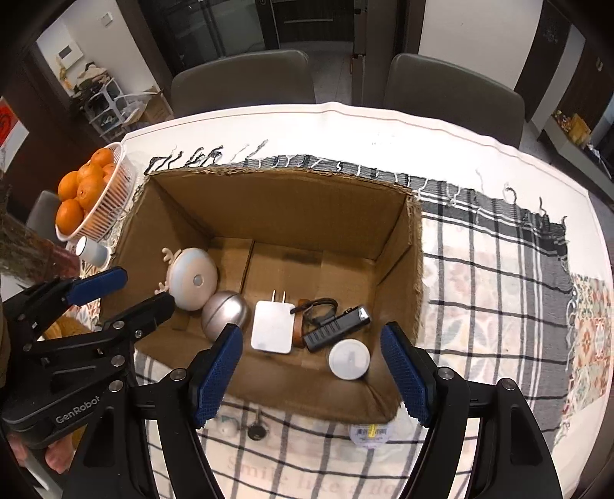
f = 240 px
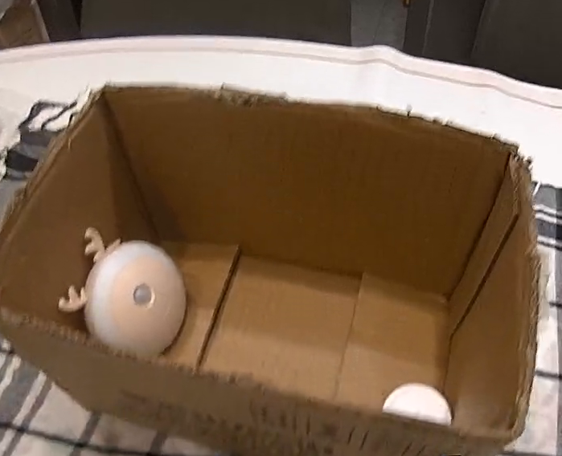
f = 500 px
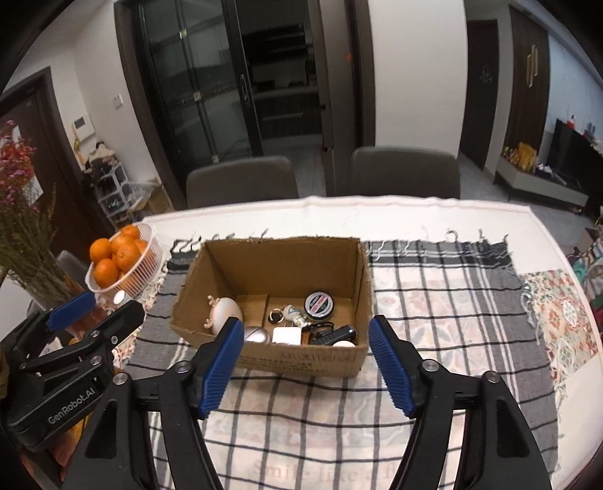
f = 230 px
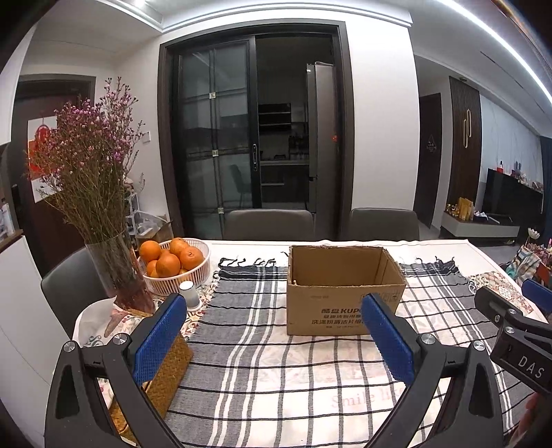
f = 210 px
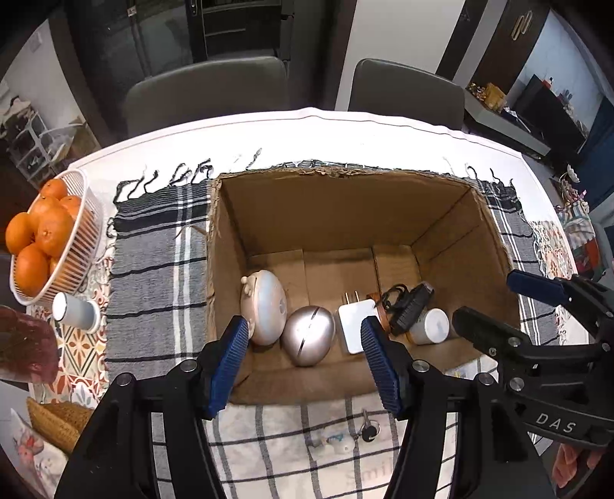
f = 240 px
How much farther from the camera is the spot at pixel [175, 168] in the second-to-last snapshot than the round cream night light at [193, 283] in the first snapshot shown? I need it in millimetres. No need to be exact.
1481
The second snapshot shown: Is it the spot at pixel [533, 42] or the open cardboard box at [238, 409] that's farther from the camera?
spot at pixel [533, 42]
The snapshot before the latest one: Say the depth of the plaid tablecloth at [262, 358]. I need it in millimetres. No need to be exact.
378
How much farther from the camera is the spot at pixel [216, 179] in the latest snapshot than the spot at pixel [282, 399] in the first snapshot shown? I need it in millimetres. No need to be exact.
29
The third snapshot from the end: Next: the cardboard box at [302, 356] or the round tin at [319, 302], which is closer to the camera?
cardboard box
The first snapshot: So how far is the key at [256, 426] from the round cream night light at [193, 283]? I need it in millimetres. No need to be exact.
183
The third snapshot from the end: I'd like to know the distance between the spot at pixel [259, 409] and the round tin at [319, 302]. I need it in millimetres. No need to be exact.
199
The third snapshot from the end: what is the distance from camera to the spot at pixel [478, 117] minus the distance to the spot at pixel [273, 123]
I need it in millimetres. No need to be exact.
-972
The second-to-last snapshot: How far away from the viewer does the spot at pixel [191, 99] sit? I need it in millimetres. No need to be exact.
1435
